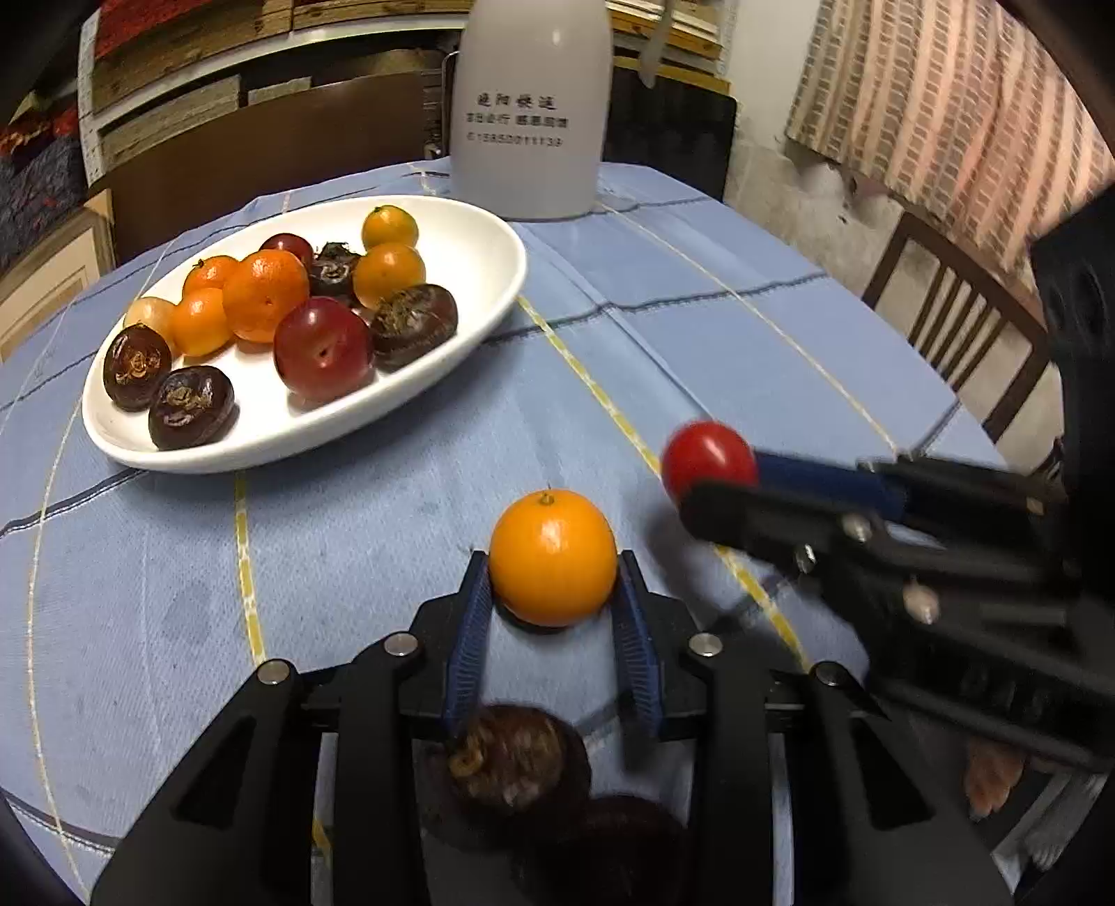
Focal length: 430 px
In this picture, how far from the camera is the tall white thermos jug?
23.5 centimeters
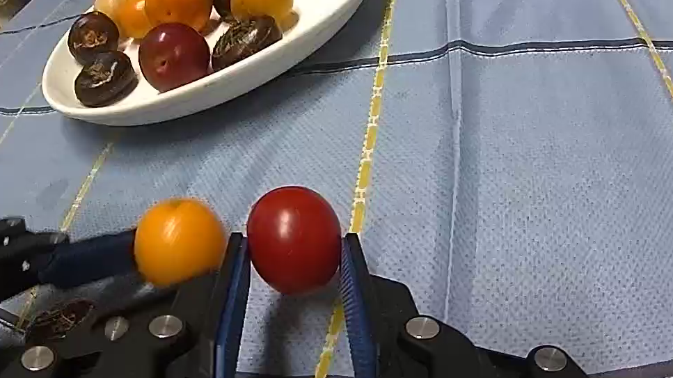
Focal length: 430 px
In this picture, how far from the camera is the cloth located at (537, 196)?
14.2 centimeters
